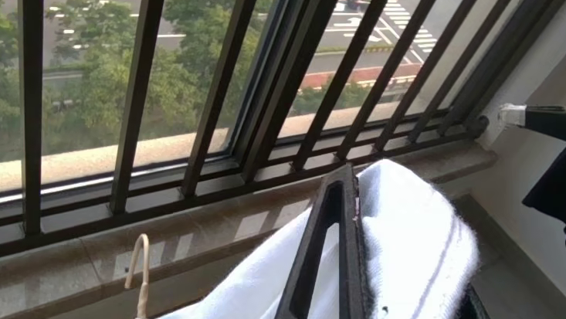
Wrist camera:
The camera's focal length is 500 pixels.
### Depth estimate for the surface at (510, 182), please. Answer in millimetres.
1535 millimetres.

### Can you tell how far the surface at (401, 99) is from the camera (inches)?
46.2 inches.

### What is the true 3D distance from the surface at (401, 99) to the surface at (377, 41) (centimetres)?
23.7 centimetres.

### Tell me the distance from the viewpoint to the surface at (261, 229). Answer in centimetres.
99.0 centimetres.

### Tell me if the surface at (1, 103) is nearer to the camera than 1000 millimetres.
Yes.

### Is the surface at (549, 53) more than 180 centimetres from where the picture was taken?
No.

